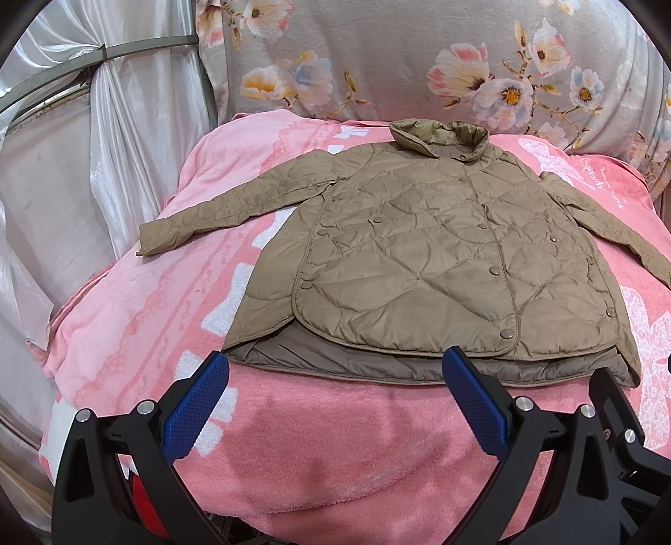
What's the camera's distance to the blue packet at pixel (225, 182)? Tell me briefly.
I don't see a blue packet.
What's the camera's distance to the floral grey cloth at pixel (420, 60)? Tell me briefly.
48.9cm, roughly.
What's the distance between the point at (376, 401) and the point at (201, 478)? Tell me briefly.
I'd say 18.1cm.
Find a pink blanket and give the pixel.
(316, 448)
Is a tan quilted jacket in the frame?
yes
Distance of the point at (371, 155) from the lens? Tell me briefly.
I'd say 53.4cm.
